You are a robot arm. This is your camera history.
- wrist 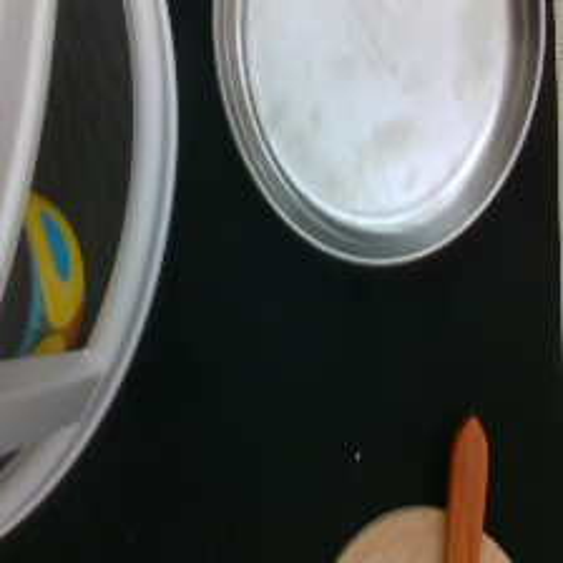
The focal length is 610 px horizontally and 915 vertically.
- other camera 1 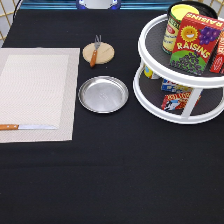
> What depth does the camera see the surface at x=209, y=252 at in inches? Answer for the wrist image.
12.7
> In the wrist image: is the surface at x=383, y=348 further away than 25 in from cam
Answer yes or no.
No.
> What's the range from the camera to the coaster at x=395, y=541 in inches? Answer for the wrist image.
12.4
